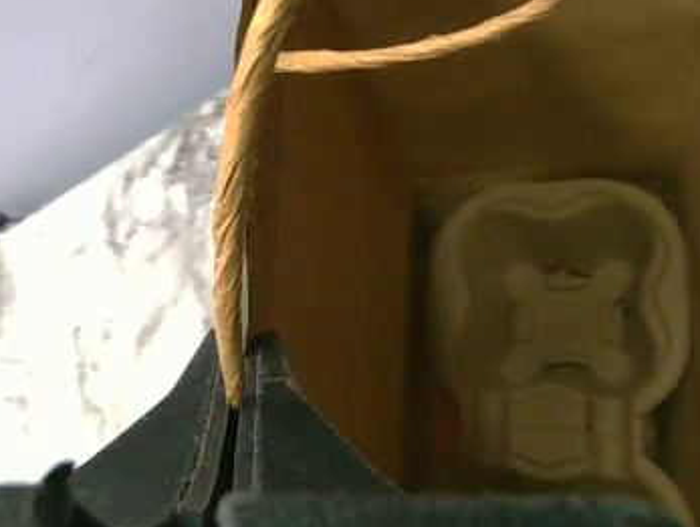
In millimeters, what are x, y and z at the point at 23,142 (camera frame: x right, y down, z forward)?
(-342, -127, 799)

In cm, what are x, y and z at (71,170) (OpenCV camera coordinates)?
(-30.6, -10.2, 84.3)

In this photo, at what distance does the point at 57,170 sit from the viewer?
0.841 metres

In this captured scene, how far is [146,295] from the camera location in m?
0.635

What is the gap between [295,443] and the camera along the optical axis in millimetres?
92

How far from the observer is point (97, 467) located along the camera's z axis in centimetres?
8.4

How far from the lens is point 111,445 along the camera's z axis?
9.2 cm

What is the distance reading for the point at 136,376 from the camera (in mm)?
601

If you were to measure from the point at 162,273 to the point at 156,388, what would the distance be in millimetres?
101

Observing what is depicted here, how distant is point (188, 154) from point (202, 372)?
58.7 cm

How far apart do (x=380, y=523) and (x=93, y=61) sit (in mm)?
748

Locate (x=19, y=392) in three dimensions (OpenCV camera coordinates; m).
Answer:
(-0.299, 0.117, 0.692)

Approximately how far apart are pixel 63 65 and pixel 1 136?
12.9cm

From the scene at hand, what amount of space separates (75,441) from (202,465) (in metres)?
0.578

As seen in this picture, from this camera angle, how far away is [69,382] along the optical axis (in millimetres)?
650

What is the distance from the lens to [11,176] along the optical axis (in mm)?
841

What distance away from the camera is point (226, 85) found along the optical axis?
753mm
